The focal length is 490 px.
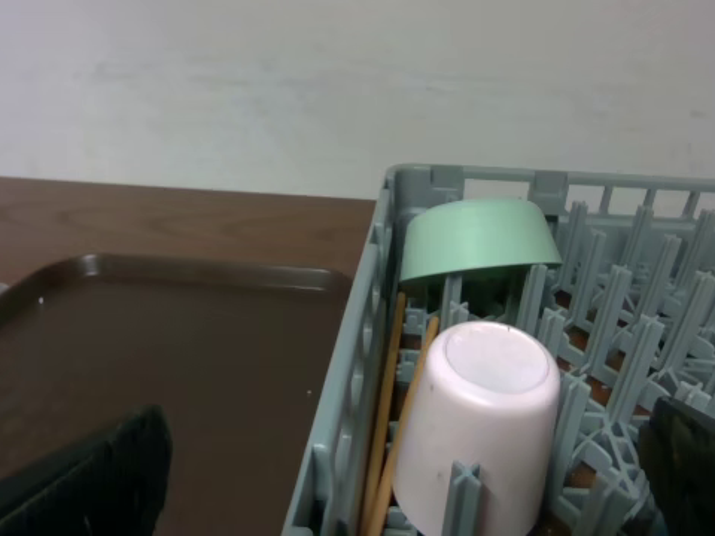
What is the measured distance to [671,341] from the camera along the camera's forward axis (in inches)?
12.43

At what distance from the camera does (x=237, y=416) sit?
0.317m

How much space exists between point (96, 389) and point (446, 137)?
1.421 ft

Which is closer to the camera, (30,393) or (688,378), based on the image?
(688,378)

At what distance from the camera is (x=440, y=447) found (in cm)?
20.0

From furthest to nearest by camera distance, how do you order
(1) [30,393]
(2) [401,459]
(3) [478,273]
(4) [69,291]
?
(4) [69,291], (1) [30,393], (3) [478,273], (2) [401,459]

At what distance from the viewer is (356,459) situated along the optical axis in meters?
0.230

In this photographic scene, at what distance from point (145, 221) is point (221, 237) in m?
0.107

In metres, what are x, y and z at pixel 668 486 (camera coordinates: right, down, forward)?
(0.053, 0.037, 0.078)

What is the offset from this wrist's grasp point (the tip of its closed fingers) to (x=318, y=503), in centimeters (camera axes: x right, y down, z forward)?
(-2.2, 5.3, 8.5)

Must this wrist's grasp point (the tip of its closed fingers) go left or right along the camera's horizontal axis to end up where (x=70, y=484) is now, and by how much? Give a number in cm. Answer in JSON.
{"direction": "left", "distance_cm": 4.9}

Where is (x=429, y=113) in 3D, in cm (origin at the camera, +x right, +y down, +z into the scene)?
(8.5, -18.0, 55.8)

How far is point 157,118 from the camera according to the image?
626 millimetres

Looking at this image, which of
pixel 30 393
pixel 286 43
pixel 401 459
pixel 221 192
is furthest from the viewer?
pixel 221 192

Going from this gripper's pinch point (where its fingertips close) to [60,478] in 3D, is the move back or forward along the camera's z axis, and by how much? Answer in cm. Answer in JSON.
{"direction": "back", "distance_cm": 2.3}

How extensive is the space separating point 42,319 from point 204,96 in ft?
1.050

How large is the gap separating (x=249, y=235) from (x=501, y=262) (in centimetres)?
32.7

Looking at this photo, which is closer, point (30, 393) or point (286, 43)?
point (30, 393)

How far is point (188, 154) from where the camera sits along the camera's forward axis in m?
0.643

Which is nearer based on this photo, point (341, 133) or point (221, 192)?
point (341, 133)

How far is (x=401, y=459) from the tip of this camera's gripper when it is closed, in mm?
149

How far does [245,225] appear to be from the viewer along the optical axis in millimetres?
565

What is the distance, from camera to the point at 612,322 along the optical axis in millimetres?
310

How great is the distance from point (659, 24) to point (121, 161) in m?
0.663

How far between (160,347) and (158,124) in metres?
0.362

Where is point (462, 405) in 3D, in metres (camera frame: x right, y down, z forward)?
(0.042, 0.054, 0.188)

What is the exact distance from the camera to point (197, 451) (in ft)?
0.966
